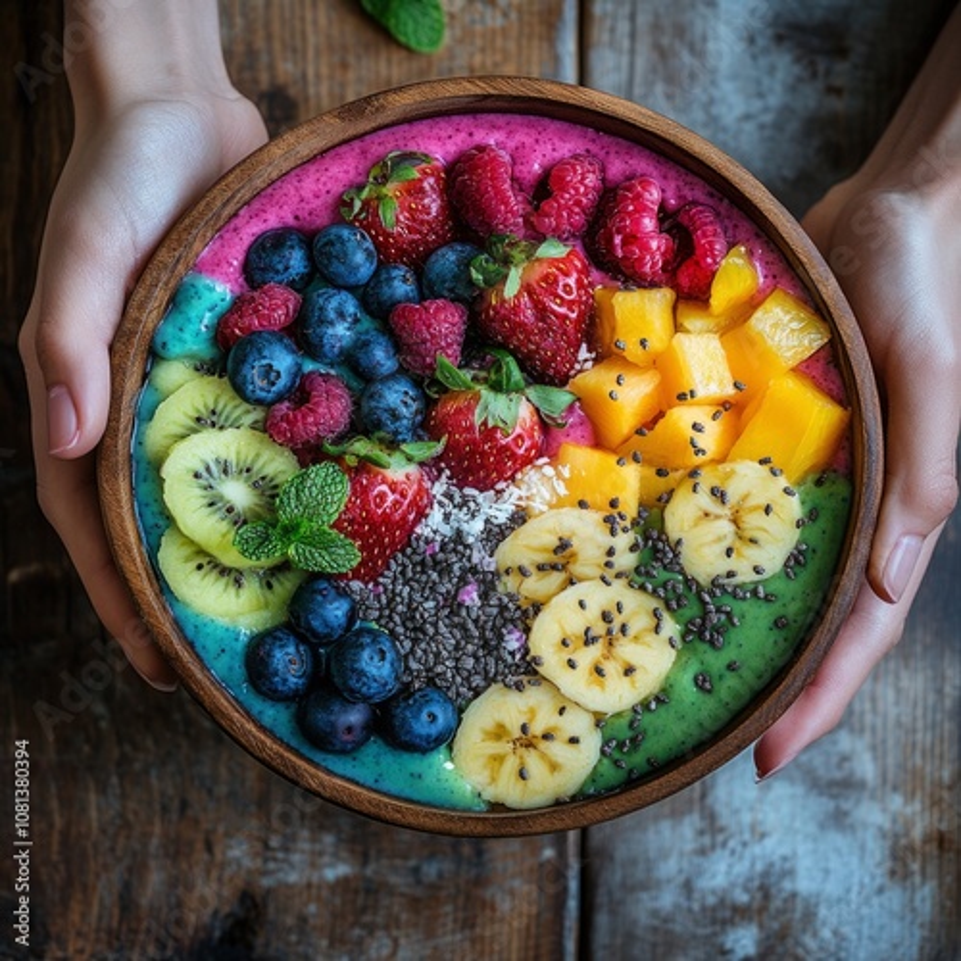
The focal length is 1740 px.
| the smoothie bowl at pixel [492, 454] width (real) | 0.164 meters |
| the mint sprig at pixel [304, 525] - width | 0.025 meters |
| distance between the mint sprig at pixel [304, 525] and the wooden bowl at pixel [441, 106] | 0.095 meters |
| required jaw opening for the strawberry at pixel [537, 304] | 0.025 meters |
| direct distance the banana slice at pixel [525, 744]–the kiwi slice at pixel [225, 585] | 0.073 meters |
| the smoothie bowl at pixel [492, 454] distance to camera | 0.367 meters |
